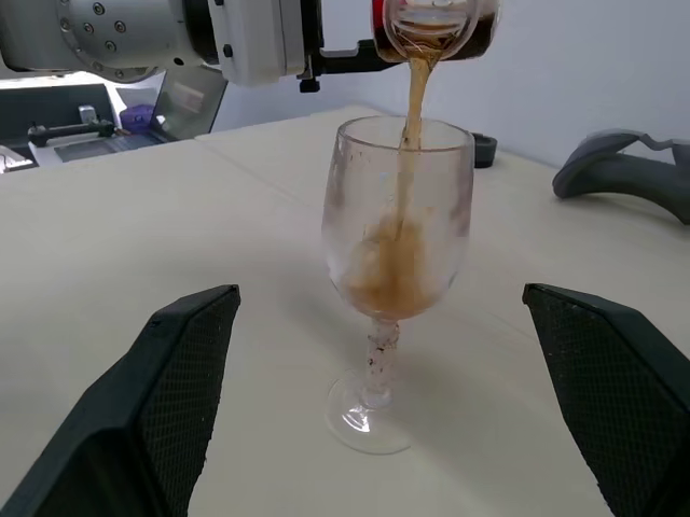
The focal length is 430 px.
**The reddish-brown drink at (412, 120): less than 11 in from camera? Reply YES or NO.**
YES

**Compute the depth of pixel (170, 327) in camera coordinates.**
72 mm

